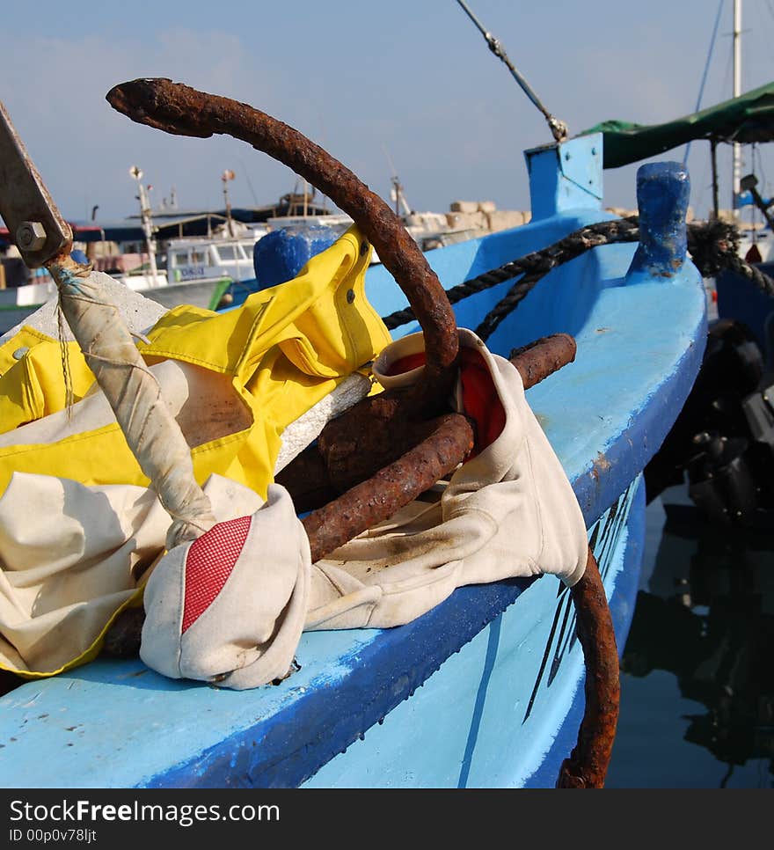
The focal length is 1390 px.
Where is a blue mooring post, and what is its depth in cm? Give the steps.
Position in the image: (660, 220)
Edges: (654, 276), (667, 162)
Span in the image = sqrt((667 - 654)^2 + (276 - 162)^2) = 115 px
Real span: about 20.0 cm
Depth = focal length * real span / span in the image = 1390 * 20.0 / 115 = 241.7 cm
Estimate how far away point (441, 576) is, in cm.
145.7
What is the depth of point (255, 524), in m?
1.323
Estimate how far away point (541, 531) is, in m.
1.565
